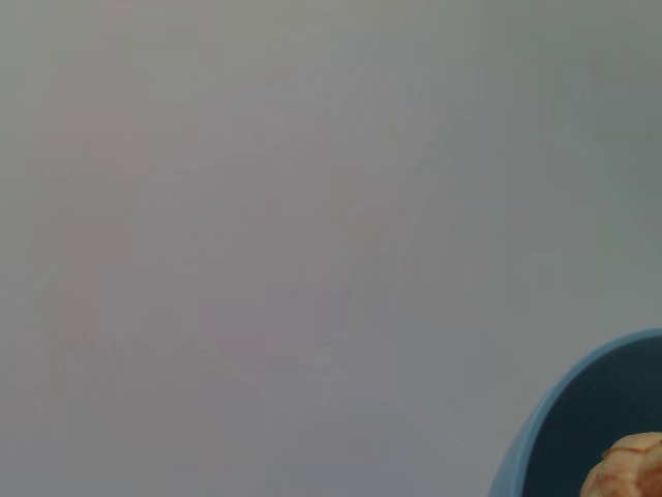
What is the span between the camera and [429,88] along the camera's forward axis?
0.55 m

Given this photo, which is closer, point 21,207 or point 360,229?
point 21,207

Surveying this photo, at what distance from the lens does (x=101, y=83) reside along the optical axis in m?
0.39

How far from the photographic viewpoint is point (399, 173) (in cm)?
48.0

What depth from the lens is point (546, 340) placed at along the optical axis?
0.47 meters

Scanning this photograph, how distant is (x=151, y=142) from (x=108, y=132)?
0.082 ft

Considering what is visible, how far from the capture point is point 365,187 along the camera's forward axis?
45.4 centimetres

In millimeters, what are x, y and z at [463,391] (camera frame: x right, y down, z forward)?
(91, 91, 410)

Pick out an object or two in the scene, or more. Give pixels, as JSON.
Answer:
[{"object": "bread", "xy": [631, 471]}]

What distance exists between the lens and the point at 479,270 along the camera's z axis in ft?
1.55

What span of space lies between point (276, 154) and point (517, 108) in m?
0.29

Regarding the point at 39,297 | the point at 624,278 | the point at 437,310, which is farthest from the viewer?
the point at 624,278

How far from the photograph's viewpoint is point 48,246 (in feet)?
1.07

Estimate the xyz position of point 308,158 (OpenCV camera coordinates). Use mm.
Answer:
(-11, -65, 440)

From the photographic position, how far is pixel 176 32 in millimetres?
437

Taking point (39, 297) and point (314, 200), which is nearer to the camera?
point (39, 297)

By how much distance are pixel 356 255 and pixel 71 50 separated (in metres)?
0.22

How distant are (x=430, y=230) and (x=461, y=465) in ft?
0.55
